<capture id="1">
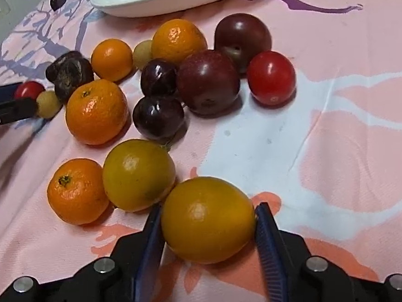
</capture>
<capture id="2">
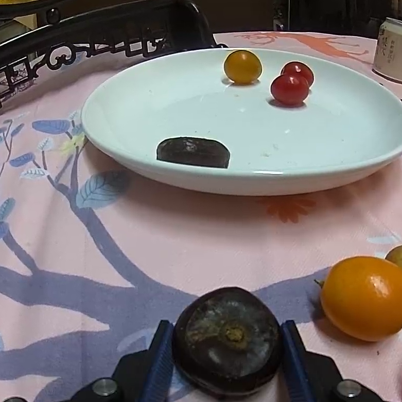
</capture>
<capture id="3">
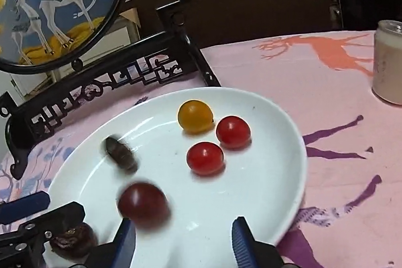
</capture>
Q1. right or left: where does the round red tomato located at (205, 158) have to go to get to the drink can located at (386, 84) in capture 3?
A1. Right.

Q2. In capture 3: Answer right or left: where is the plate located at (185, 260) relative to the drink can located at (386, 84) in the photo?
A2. Left.

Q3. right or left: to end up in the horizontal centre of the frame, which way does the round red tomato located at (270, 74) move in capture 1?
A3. Left.

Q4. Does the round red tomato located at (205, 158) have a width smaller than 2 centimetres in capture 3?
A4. No.

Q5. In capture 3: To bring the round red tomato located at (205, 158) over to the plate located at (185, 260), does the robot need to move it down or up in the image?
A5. Down.

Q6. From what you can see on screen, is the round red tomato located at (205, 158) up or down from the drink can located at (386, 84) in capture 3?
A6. Down.

